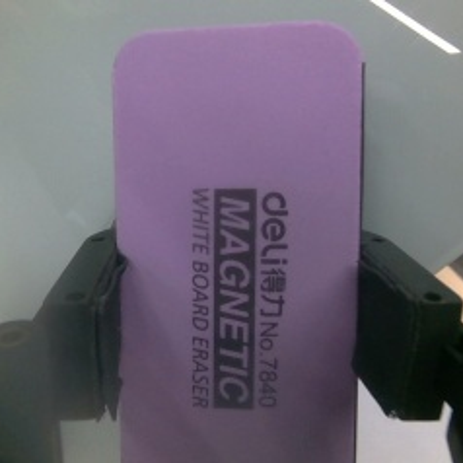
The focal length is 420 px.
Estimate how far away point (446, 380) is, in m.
0.069
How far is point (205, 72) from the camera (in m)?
0.083
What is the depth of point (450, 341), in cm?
7.0
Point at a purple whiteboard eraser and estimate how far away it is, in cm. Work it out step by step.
Position in the image: (238, 96)
Opposite edges: (119, 245), (356, 245)
Size in the image = 356 − 119 = 237 px
Physical size ≈ 4.8 cm
Depth = focal length × physical size ÷ size in the image = 420 × 4.8 ÷ 237 = 8.5 cm
